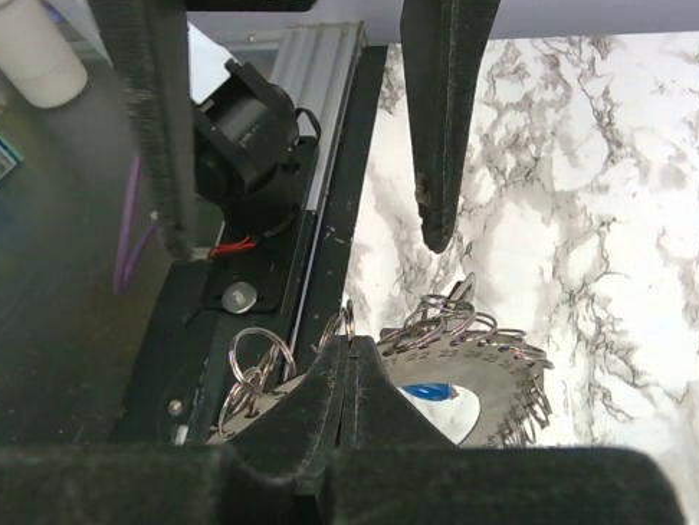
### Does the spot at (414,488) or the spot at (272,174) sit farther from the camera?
The spot at (272,174)

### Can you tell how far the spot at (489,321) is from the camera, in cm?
Around 42.1 centimetres

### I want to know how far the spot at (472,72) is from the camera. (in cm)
Around 12.1 centimetres

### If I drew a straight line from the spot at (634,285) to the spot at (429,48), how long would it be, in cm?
Around 36.5 centimetres

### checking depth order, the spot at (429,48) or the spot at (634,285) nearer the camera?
The spot at (429,48)

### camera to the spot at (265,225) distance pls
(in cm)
Around 49.5 centimetres

